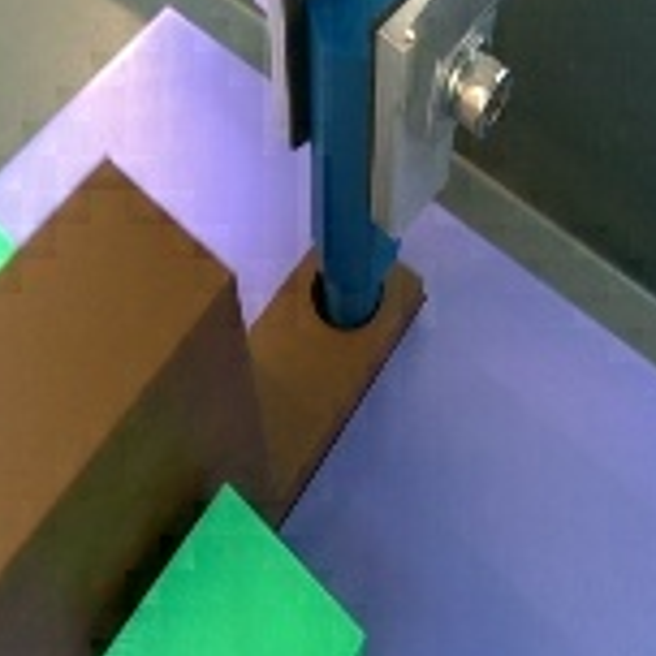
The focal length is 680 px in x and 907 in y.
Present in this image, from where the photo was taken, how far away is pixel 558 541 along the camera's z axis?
164 mm

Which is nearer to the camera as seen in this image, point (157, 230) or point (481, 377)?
point (157, 230)

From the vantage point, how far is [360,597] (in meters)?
0.16

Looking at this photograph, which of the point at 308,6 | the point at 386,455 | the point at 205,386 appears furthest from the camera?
the point at 386,455

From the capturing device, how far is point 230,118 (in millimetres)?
223

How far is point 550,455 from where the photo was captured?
173 mm

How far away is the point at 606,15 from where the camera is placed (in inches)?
8.84

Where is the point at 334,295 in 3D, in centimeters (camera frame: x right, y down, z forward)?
(0.2, -0.6, 17.3)

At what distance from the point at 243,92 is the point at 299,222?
0.154 feet

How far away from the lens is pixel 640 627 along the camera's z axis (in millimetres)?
156

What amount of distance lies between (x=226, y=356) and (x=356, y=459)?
70 millimetres

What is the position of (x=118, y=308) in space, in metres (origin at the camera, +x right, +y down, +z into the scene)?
(-0.031, -0.002, 0.100)

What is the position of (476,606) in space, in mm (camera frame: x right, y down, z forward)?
(35, 49, 159)

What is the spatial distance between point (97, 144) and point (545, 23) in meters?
0.16

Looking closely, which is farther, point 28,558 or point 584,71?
point 584,71

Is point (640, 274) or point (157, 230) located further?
point (640, 274)

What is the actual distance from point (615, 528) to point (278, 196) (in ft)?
0.39

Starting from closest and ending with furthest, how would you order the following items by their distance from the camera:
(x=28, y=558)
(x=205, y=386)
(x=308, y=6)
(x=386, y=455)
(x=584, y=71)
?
(x=28, y=558) → (x=205, y=386) → (x=308, y=6) → (x=386, y=455) → (x=584, y=71)

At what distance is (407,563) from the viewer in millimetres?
164

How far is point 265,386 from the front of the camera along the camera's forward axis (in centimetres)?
17.3

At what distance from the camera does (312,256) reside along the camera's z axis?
0.19m

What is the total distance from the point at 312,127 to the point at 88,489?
7.6cm

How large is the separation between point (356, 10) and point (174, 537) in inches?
3.22
